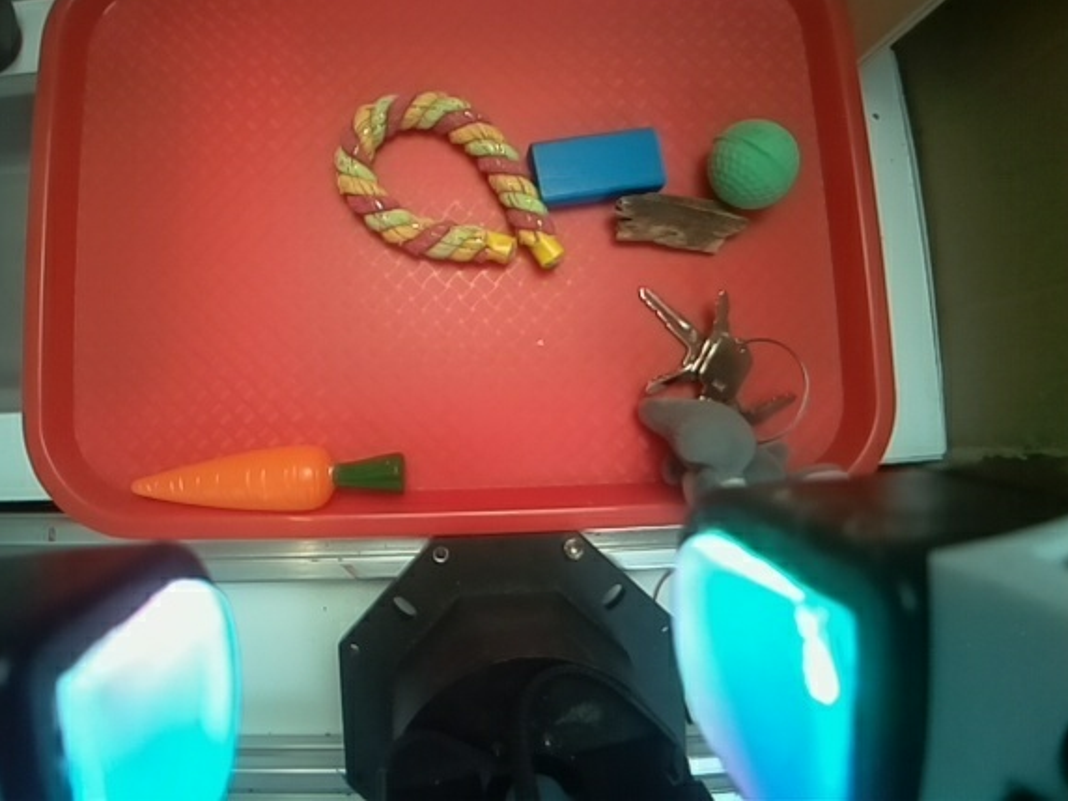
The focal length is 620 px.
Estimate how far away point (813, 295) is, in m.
0.297
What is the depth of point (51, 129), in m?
0.280
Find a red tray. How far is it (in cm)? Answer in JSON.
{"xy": [211, 318], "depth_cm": 28.8}
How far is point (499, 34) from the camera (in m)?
0.307
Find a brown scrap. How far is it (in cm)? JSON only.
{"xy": [676, 223], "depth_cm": 28.9}
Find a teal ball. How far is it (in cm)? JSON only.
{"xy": [751, 163], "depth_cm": 27.5}
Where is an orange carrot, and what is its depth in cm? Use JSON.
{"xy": [267, 478], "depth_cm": 26.5}
